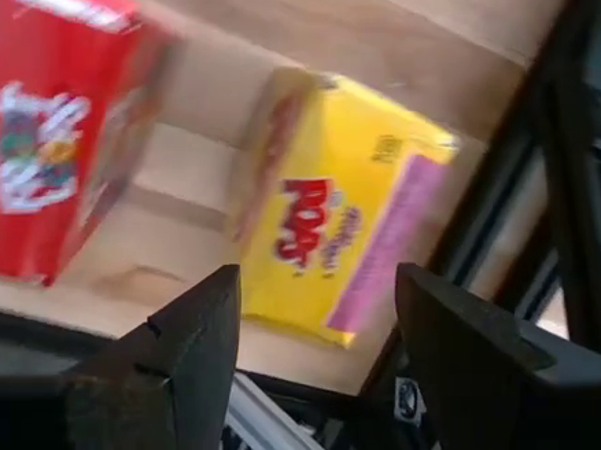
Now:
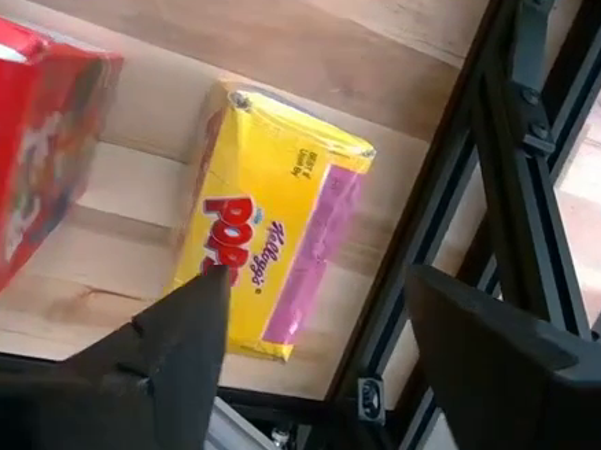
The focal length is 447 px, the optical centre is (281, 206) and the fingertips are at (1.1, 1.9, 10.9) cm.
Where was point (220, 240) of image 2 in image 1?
[295, 222]
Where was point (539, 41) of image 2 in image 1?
out of view
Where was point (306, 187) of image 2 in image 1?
[387, 173]
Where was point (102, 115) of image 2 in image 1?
[164, 95]
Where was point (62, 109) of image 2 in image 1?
[141, 82]
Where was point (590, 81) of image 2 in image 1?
out of view
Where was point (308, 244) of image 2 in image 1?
[381, 232]
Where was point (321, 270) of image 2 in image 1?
[389, 260]
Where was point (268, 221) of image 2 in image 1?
[345, 206]
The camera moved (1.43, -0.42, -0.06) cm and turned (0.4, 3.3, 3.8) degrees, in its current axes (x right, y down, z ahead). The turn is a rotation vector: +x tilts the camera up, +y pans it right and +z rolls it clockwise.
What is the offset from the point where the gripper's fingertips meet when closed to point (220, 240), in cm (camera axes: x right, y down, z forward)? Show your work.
In image 1: (295, 222)
Lens distortion: small
With the camera's turn undone = (295, 222) rotated by (-0.4, -3.3, -3.8) degrees = (270, 225)
Shift in x = 270 - 220 = 50 px
Pixels from centre = 270 - 281 = -11 px
Depth = (focal length * move right - pixels from centre * move ahead) / shift = (447 * 1.43 - (-11) * (-0.06)) / 50 = (639.21 - 0.66) / 50 = 638.55 / 50 = 12.8 cm
Right of the camera = (x - centre x) * depth / focal length = (220 - 281) * 12.8 / 447 = -1.7 cm
Down from the camera = (y - centre y) * depth / focal length = (240 - 206) * 12.8 / 447 = 1.0 cm
Offset = (right, down, depth) - fingertips = (-1.7, 1.0, 12.8) - (1.1, 1.9, 10.9) = (-2.8, -0.9, 1.9) cm
Between the fingers? no
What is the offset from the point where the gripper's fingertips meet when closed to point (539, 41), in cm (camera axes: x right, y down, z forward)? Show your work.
In image 1: out of view, so can't triangulate
Depth by eye: about 23.1 cm
Right of the camera: about 13.5 cm
Down from the camera: about -8.6 cm
Offset = (right, down, depth) - fingertips = (13.5, -8.6, 23.1) - (1.1, 1.9, 10.9) = (12.4, -10.5, 12.2) cm
Between the fingers? no
